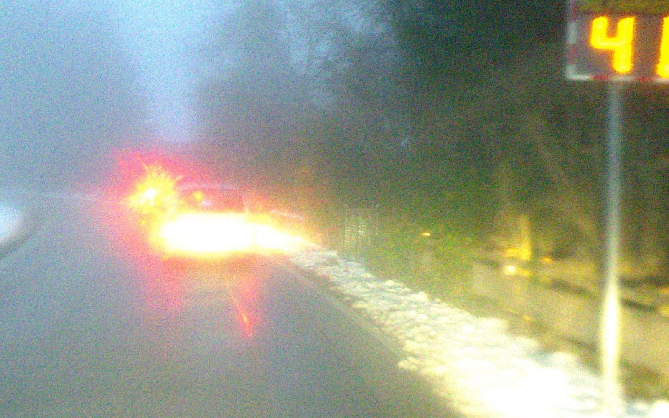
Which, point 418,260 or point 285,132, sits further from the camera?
point 285,132

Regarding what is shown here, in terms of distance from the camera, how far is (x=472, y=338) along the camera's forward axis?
533 inches

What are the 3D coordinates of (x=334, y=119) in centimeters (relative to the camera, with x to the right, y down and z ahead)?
(0, -178, 2878)

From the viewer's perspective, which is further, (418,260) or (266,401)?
(418,260)

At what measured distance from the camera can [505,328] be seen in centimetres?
1442

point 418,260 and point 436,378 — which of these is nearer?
point 436,378

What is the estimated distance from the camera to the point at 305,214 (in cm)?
3523

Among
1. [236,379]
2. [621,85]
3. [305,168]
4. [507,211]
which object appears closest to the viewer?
[621,85]

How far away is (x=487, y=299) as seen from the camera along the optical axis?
51.1 feet

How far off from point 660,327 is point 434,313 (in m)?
6.42

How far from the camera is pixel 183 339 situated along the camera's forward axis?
45.0ft

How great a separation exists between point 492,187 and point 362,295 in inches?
159

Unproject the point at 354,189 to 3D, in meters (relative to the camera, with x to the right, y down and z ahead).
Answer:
(0.38, -0.37, 27.22)

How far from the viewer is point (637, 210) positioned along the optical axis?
9.36m

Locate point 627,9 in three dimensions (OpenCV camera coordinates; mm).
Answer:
(1698, -1150, 8318)

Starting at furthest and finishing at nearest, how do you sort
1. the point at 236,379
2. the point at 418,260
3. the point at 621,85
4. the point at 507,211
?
the point at 418,260, the point at 507,211, the point at 236,379, the point at 621,85

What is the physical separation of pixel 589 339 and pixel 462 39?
10.1 feet

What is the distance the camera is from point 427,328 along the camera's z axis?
14099 mm

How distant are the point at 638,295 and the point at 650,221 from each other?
21.3 inches

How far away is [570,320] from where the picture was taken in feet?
38.7

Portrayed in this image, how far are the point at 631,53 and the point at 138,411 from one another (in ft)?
13.0

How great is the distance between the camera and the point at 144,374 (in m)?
11.3

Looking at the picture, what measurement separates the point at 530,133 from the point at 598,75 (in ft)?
12.7
